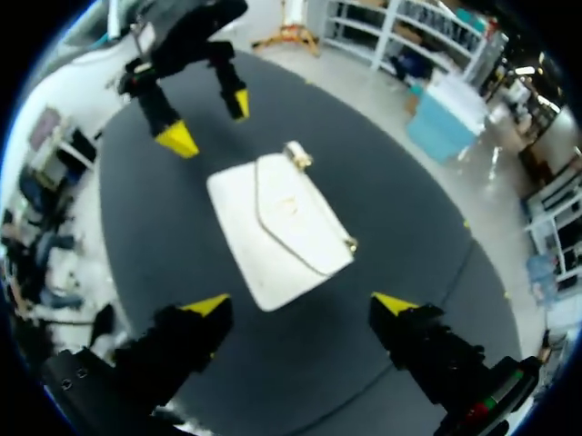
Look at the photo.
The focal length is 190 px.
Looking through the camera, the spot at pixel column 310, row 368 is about 229 mm away.
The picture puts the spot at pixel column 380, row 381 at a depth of 220 mm.
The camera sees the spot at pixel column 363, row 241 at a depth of 301 mm.
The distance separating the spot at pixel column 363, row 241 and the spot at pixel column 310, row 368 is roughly 216 mm.
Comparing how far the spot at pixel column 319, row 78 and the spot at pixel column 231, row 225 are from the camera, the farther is the spot at pixel column 319, row 78.
